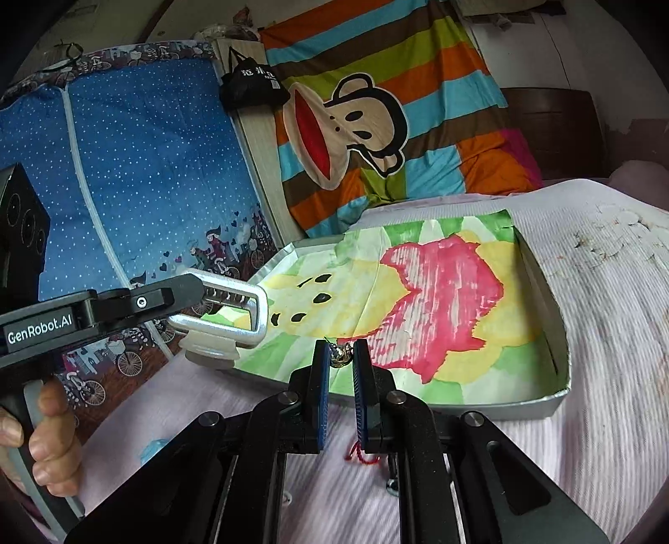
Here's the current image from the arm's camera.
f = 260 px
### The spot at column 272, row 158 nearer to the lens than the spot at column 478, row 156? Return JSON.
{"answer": false}

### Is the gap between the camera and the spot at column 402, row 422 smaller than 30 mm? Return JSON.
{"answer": false}

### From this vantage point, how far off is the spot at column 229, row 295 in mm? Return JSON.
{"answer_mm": 142}

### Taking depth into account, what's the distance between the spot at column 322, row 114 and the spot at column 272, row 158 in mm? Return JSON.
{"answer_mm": 371}

